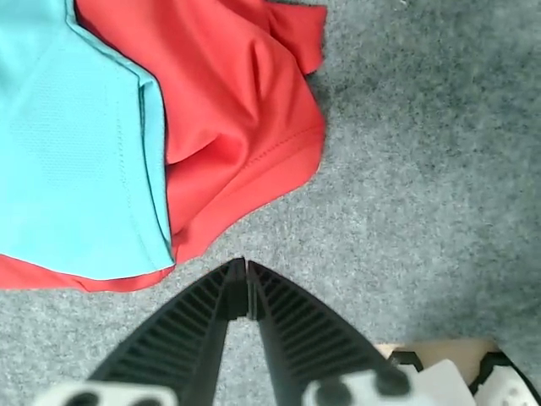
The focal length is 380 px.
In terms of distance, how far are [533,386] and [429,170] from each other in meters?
0.145

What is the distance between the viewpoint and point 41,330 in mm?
273

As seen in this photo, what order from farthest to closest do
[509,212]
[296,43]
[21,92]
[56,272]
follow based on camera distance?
[56,272], [509,212], [296,43], [21,92]

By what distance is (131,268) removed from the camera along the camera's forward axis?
202 mm

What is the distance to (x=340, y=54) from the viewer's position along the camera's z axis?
8.11 inches

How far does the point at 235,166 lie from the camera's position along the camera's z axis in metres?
0.168

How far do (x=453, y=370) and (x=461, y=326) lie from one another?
34mm

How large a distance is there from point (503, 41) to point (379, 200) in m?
0.101

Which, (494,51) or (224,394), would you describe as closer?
(494,51)

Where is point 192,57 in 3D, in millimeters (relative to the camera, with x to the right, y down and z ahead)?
(-33, -62, 162)

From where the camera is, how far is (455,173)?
0.211 meters

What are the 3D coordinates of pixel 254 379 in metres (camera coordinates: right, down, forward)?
(-0.010, 0.117, 0.257)

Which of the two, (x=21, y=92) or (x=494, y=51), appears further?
(x=494, y=51)

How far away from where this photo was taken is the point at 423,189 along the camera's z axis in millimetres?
215

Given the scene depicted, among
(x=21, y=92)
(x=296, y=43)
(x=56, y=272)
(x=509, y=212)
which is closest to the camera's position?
(x=21, y=92)

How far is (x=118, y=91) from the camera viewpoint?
0.161m

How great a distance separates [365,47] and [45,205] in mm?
180

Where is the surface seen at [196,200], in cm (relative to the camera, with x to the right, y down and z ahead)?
(-3.4, -0.2, 17.7)

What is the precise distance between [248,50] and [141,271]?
0.410ft

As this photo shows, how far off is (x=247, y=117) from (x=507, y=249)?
0.541ft

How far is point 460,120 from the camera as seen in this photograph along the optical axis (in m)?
0.205

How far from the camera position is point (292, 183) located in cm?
19.9

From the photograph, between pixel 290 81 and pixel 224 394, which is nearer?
pixel 290 81
